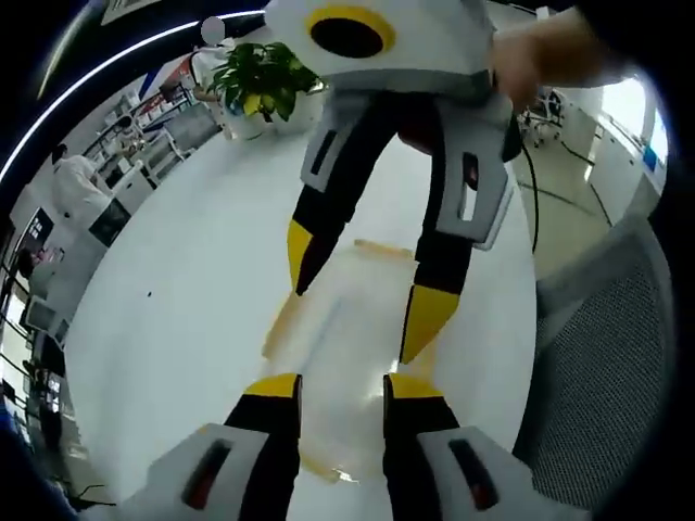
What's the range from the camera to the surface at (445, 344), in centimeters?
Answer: ~20.2 cm.
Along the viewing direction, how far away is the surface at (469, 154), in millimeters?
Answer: ~73 mm.
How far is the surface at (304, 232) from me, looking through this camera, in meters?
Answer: ~0.128 m.
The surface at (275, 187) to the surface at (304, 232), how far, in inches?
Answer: ~13.2 in.
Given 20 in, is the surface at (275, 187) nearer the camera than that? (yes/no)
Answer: Yes.
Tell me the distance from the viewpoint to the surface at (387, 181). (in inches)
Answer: ~14.1 in.
